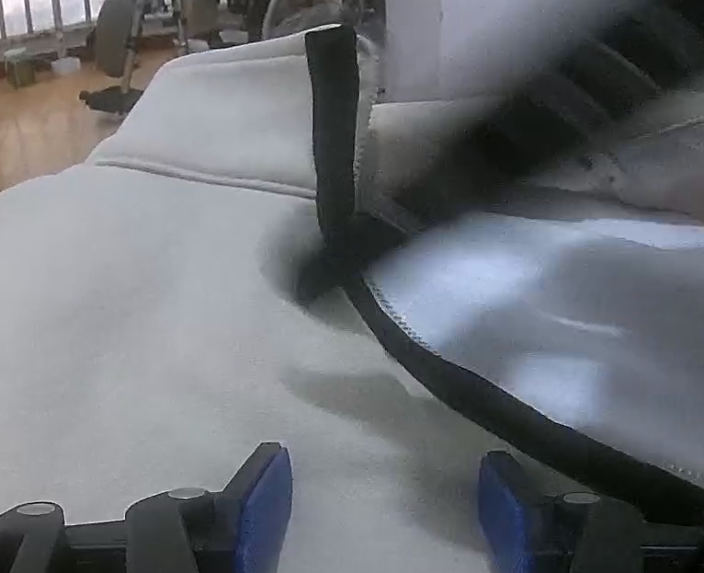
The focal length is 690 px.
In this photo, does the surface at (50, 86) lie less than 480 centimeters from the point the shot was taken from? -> yep
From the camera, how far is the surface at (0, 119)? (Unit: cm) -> 184
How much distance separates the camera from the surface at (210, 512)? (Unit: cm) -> 10
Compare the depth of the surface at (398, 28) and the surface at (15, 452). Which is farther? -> surface at (398, 28)
